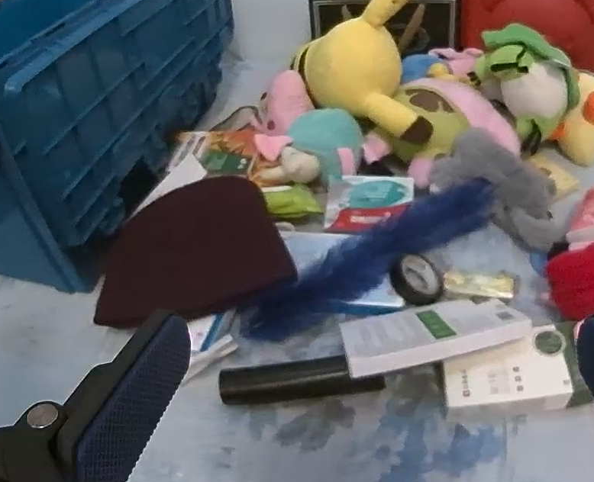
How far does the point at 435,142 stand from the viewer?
561 mm

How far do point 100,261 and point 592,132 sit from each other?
0.689m

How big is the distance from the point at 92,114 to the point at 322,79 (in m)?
0.306

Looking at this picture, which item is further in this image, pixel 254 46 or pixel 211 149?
pixel 254 46

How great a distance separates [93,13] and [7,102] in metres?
0.162

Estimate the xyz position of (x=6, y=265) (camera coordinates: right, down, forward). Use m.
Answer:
(-0.401, 0.047, 0.557)

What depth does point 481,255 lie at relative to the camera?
1.677 feet

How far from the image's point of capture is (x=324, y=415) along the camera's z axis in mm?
406

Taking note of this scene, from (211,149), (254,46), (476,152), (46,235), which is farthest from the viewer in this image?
(254,46)

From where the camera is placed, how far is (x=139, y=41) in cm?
50.7

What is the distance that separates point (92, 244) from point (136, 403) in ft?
1.603

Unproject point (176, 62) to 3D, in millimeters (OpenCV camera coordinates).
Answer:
(-174, -238, 604)

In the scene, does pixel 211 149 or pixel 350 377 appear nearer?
pixel 350 377

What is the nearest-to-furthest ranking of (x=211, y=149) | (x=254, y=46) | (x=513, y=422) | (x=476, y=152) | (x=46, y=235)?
1. (x=513, y=422)
2. (x=46, y=235)
3. (x=476, y=152)
4. (x=211, y=149)
5. (x=254, y=46)

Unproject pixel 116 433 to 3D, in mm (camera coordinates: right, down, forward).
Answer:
(-37, 39, 84)

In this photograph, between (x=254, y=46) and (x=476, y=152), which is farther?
(x=254, y=46)

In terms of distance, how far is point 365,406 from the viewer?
1.333ft

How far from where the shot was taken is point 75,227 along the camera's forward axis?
1.475 ft

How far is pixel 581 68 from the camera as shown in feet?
2.246

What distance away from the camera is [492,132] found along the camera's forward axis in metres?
0.569

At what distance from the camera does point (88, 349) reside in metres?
0.491

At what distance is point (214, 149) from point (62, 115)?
9.79 inches

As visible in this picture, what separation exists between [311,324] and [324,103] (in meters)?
0.311
